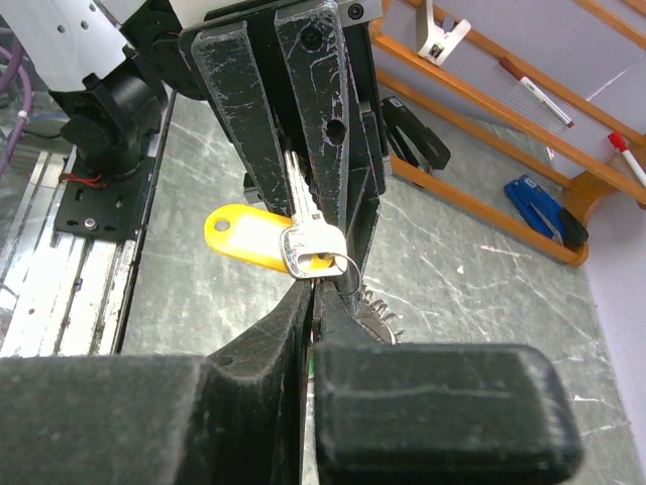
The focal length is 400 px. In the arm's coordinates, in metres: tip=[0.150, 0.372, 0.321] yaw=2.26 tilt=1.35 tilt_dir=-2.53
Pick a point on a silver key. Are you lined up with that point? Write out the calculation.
Silver key: pixel (310, 236)
Spot straight below the gripper: (220, 378)
Error right in the picture ≈ -0.010 m, after correcting for the viewing angle (in raw pixels, the point is right of the landing spot)
Error up in the picture ≈ 0.012 m
Picture right, in the arm's axes = (cos(yaw), sin(yaw)) = (cos(2.26), sin(2.26)) = (-0.636, 0.772)
Picture up, in the arm's axes = (-sin(yaw), cos(yaw)) = (-0.772, -0.636)
Move = error right * picture right + error up * picture up = -0.010 * (-0.636, 0.772) + 0.012 * (-0.772, -0.636) = (-0.003, -0.015) m
Target = tip + move = (0.150, 0.372) + (-0.003, -0.015) = (0.147, 0.357) m
Distance to move = sqrt((-0.003)^2 + (-0.015)^2) = 0.015 m
Lined up (within 0.02 m)? 0.015 < 0.02, so yes
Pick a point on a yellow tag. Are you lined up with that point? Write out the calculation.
Yellow tag: pixel (240, 231)
Spot straight below the gripper: (220, 378)
Error right in the picture ≈ -0.033 m, after correcting for the viewing angle (in raw pixels, the point is right of the landing spot)
Error up in the picture ≈ 0.014 m
Picture right, in the arm's axes = (cos(yaw), sin(yaw)) = (cos(2.26), sin(2.26)) = (-0.636, 0.772)
Picture up, in the arm's axes = (-sin(yaw), cos(yaw)) = (-0.772, -0.636)
Move = error right * picture right + error up * picture up = -0.033 * (-0.636, 0.772) + 0.014 * (-0.772, -0.636) = (0.010, -0.034) m
Target = tip + move = (0.150, 0.372) + (0.010, -0.034) = (0.160, 0.338) m
Distance to move = sqrt(0.010^2 + (-0.034)^2) = 0.035 m
Lined up (within 0.02 m)? 0.035 >= 0.02, so no
